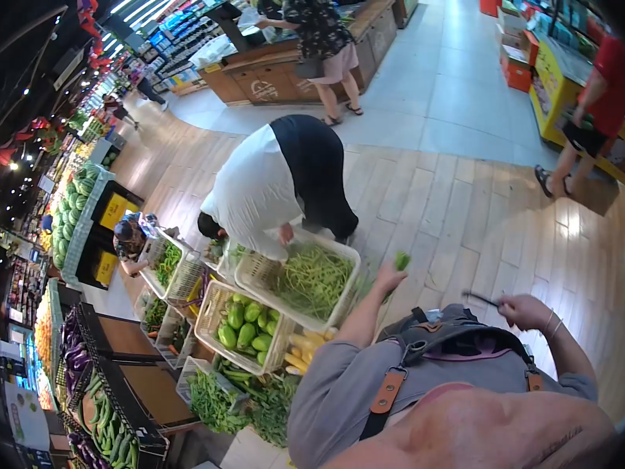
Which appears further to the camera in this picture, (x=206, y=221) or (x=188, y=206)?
(x=188, y=206)

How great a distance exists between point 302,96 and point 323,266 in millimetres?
1877

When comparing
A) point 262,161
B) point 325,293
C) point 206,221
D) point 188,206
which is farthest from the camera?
point 188,206

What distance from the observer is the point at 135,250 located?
192.1 centimetres

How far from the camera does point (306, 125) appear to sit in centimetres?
86.1

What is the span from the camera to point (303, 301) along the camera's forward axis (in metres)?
1.483

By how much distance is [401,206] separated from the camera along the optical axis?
159.2 centimetres

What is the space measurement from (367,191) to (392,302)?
0.810m

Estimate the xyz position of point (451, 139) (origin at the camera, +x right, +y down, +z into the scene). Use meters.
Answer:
(1.188, -0.816, 1.701)

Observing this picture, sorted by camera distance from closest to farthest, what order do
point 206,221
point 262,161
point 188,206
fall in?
point 262,161 → point 206,221 → point 188,206

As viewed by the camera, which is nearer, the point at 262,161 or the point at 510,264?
the point at 262,161

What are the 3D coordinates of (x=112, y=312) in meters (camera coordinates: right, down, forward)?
(-2.711, 1.047, 2.291)

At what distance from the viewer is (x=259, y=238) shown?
1111 millimetres

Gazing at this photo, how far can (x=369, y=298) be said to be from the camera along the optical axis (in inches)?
21.23

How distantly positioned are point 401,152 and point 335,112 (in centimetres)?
72.9

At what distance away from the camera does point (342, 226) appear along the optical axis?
1.528m

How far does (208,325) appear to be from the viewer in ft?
4.919

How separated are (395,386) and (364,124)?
218.5 centimetres

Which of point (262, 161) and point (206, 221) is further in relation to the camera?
point (206, 221)

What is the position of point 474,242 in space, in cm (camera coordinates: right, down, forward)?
(108.3, 4.8, 134.3)

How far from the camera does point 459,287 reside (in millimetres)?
1285

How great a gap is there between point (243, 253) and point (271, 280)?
0.311 m

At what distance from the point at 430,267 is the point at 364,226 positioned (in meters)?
0.517
